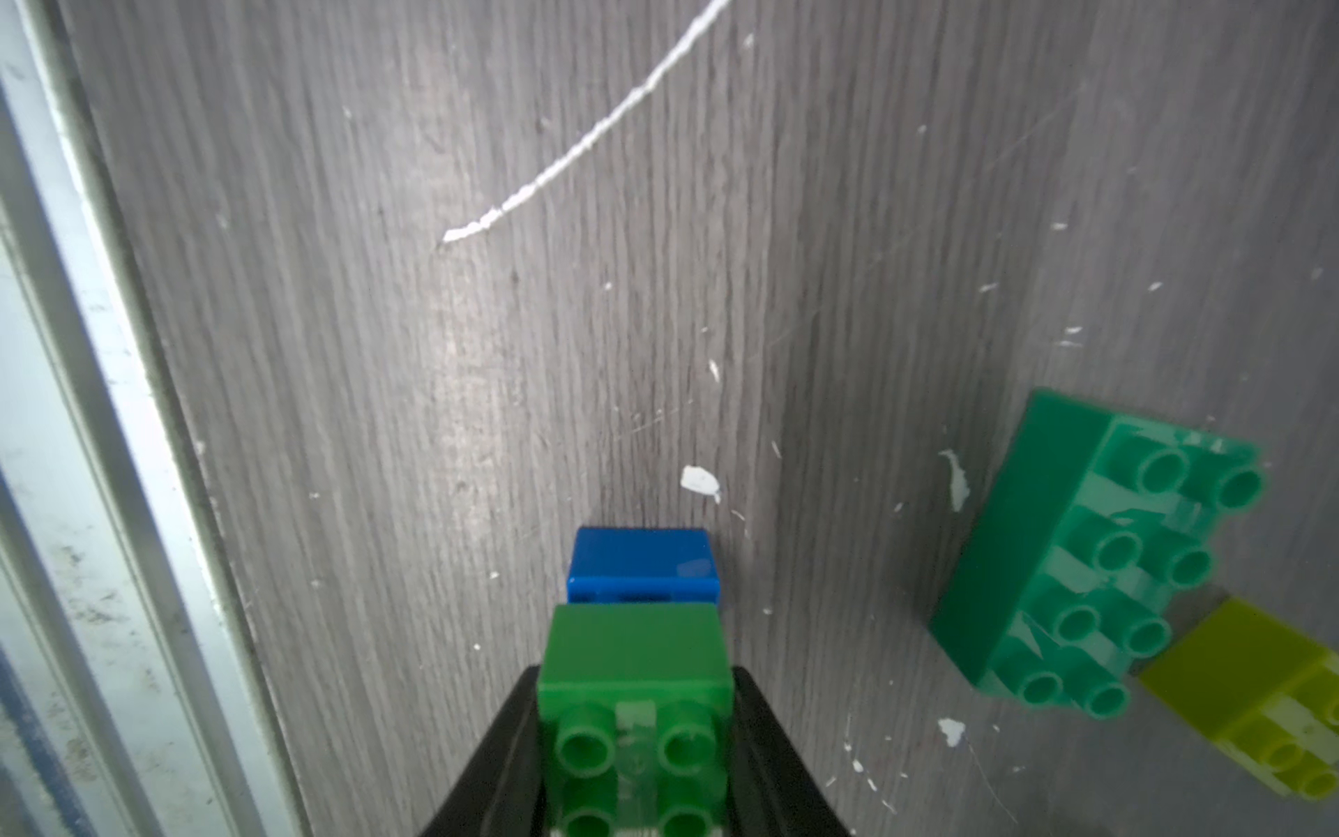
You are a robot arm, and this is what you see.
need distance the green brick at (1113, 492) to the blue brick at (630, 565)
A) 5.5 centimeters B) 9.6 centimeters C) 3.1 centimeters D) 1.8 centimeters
B) 9.6 centimeters

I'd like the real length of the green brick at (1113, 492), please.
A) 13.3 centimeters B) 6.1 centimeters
B) 6.1 centimeters

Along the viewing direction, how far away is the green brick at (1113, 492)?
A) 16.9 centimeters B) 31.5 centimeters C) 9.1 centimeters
C) 9.1 centimeters

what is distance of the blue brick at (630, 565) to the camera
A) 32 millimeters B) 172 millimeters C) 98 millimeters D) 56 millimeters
C) 98 millimeters

